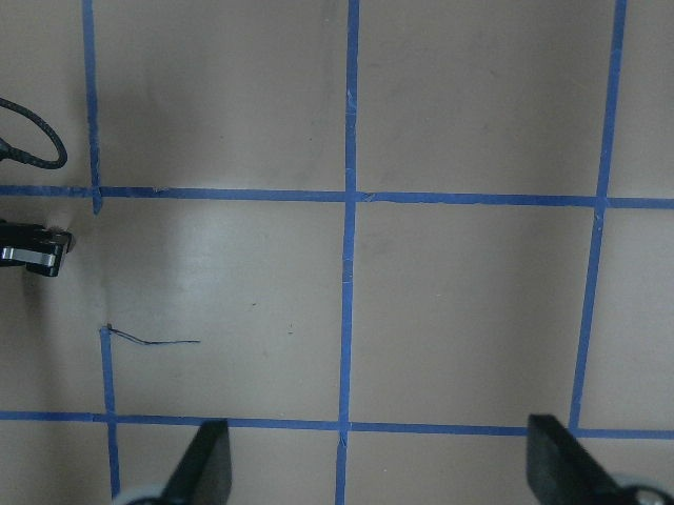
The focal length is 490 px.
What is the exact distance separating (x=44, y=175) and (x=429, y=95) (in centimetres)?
37.5

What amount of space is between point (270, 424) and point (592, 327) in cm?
34.4

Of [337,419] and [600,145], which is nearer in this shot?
[600,145]

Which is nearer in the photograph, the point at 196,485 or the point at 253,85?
the point at 196,485

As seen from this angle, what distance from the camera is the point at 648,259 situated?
0.472 metres

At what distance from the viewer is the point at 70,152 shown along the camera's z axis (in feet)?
1.525

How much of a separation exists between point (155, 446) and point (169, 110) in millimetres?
349

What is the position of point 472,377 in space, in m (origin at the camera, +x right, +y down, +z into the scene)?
(0.132, 0.131, 0.498)

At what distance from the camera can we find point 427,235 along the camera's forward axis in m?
0.473

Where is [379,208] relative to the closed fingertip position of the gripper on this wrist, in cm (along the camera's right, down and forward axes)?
(2.4, -9.9, 31.0)

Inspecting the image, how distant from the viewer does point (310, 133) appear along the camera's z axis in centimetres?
45.7

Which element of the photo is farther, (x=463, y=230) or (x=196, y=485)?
(x=463, y=230)

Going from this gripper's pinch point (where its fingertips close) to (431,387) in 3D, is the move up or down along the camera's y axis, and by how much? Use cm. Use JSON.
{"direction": "down", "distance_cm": 8.3}

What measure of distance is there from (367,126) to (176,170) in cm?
18.7

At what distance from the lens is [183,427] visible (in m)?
0.514

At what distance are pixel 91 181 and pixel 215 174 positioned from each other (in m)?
0.121

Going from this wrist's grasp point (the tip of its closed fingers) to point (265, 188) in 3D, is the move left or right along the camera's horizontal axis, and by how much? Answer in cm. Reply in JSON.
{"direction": "left", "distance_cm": 8.5}

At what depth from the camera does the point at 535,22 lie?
0.436 metres

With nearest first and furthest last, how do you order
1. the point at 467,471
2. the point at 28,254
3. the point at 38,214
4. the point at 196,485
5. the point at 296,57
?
the point at 196,485 < the point at 28,254 < the point at 296,57 < the point at 38,214 < the point at 467,471

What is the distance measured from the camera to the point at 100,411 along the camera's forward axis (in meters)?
0.512

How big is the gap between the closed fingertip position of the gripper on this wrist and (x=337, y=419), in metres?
0.369

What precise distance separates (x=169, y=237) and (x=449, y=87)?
0.994 feet

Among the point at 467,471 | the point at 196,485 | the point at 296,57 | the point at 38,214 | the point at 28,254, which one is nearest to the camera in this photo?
the point at 196,485

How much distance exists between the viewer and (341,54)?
444 millimetres

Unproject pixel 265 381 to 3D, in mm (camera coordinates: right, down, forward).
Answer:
(-80, 137, 503)

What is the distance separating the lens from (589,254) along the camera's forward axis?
1.550 feet

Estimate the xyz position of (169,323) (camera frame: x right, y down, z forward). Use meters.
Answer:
(-0.177, 0.076, 0.494)
